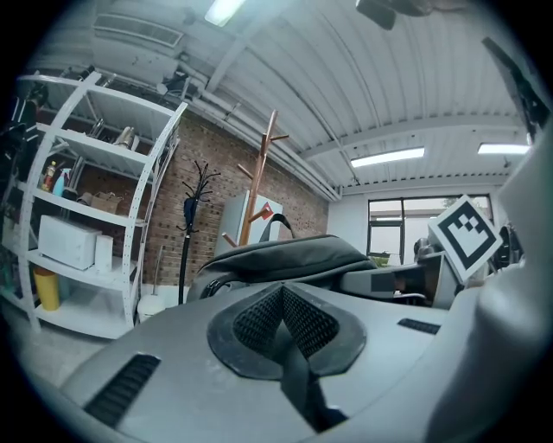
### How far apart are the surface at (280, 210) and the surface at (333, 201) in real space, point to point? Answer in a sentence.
The Euclidean distance from the surface at (280, 210) to the surface at (333, 201) measures 281.9cm.

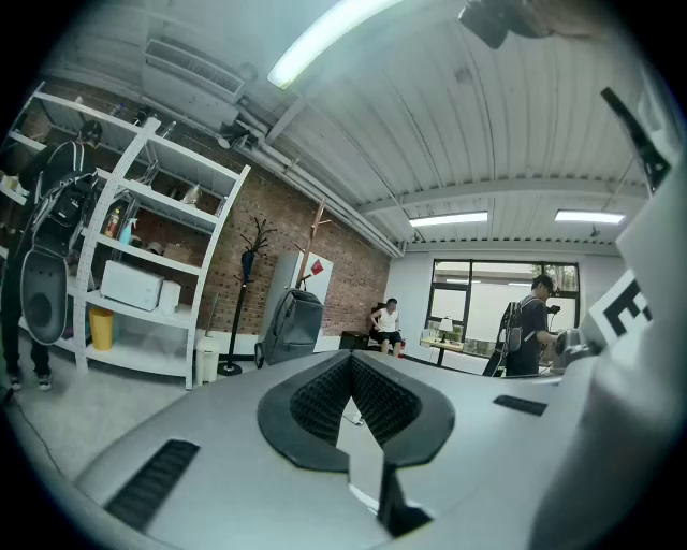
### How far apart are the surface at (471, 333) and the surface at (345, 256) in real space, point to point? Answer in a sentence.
The Euclidean distance from the surface at (471, 333) to the surface at (345, 256) measures 315.6cm.

